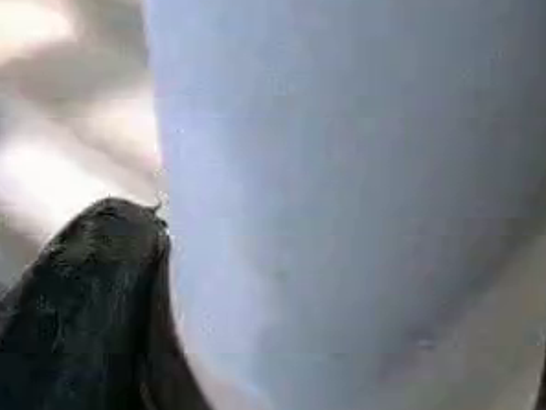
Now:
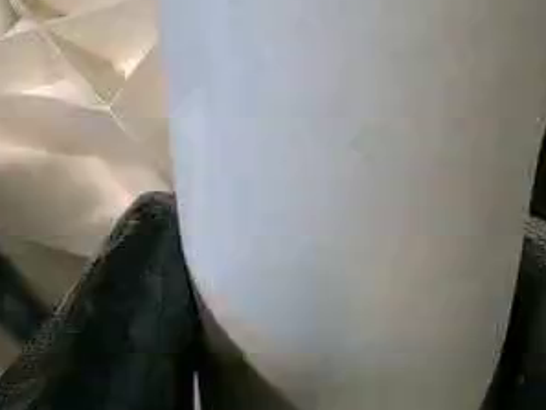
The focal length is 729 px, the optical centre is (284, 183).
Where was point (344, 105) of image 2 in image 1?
moved
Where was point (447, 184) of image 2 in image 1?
moved
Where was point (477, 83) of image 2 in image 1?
moved
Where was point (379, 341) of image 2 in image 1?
moved
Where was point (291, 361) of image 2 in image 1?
moved
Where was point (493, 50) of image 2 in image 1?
moved
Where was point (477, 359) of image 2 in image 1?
on the gripper
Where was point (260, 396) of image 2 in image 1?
on the gripper
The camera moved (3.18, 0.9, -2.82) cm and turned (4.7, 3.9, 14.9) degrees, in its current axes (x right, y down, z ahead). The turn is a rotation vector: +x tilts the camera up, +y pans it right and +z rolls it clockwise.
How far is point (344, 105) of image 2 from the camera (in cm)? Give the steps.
Same point in image 1: it moved, so can't triangulate
Depth by eye ≈ 6.4 cm
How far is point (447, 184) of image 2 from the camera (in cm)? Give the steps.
Same point in image 1: it moved, so can't triangulate
Depth by eye ≈ 6.9 cm
